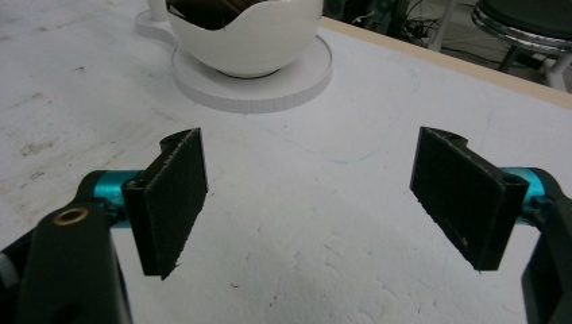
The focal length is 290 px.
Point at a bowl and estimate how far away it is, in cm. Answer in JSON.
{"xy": [259, 38], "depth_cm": 22.3}
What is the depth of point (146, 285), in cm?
15.8
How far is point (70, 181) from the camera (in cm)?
20.4
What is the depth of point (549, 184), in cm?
8.0
